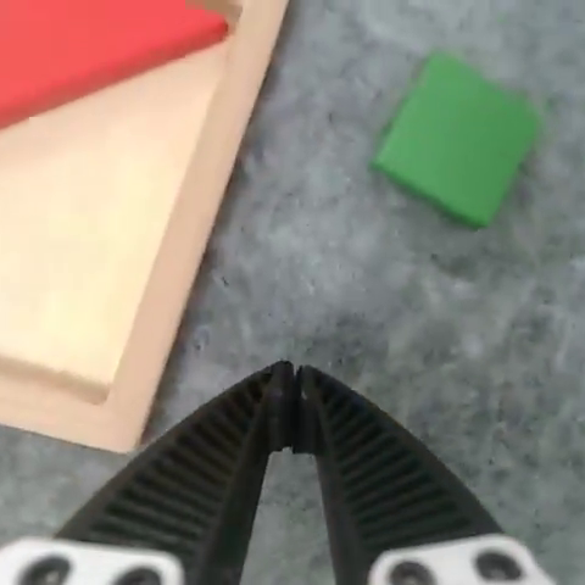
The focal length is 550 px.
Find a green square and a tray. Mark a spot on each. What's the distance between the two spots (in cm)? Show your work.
Green square: pixel (456, 137), depth ≈ 14.8 cm
Tray: pixel (194, 233), depth ≈ 13.7 cm
Difference in the image plane ≈ 7.3 cm
Depth difference = 14.8 - 13.7 = 1.1 cm
Straight-line distance = √(difference in the image plane² + depth difference²) = √(7.3² + 1.1²) = 7.4 cm
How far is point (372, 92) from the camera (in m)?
0.15
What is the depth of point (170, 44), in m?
0.14
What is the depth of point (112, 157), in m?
0.14
